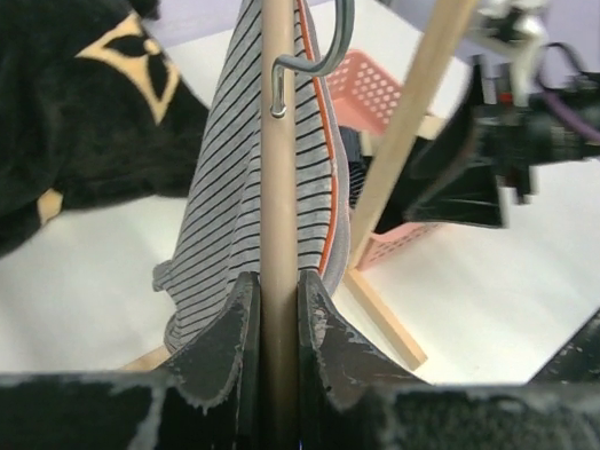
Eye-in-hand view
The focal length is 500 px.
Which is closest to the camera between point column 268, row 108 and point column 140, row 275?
point column 268, row 108
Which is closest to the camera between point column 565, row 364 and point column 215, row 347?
point column 215, row 347
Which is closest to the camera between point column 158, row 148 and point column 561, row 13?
point column 158, row 148
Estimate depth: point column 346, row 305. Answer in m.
approx. 0.562 m
